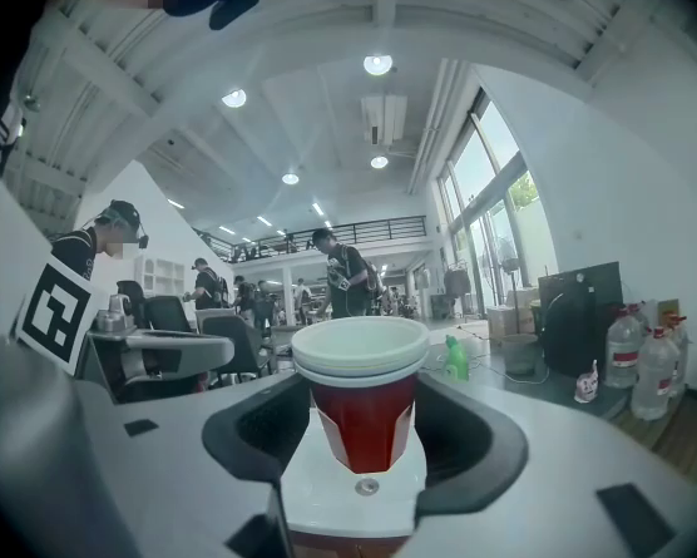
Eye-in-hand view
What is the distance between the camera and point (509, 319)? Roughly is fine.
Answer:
Approximately 192 centimetres.
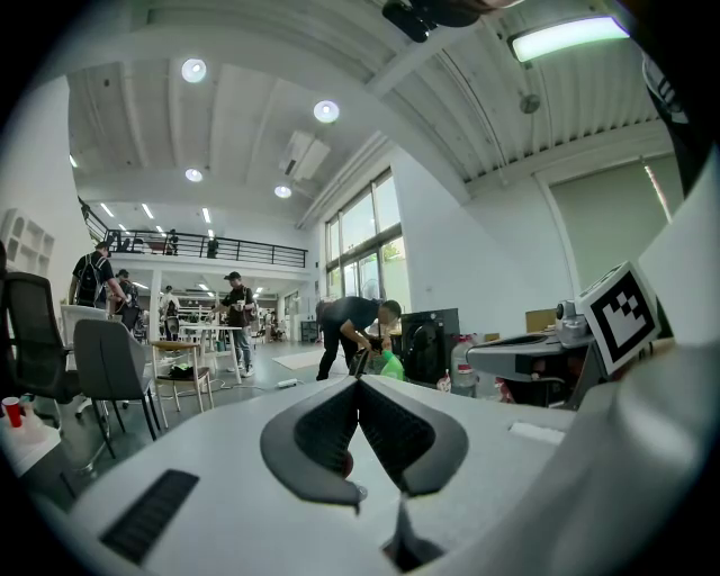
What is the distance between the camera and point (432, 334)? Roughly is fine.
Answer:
Approximately 174 centimetres.
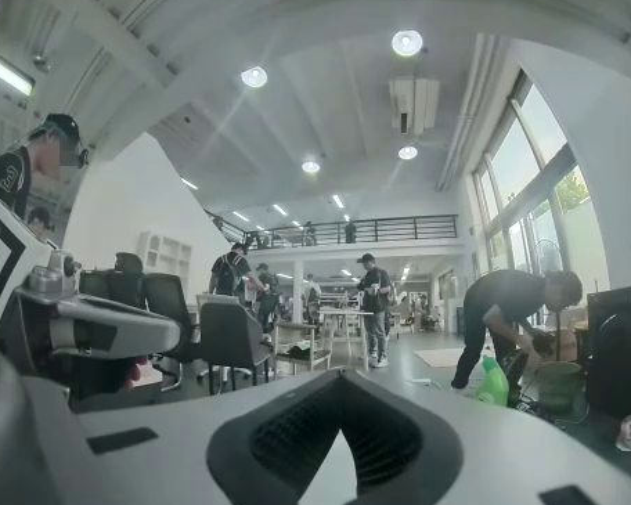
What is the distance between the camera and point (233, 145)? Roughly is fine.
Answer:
Approximately 601 centimetres.
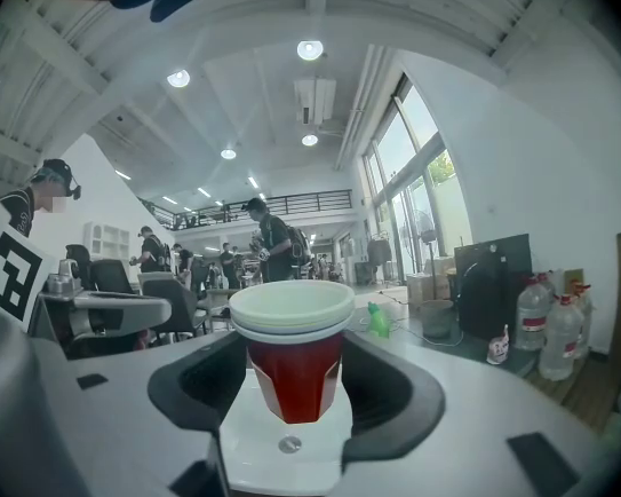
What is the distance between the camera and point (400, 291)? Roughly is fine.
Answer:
Approximately 348 centimetres.
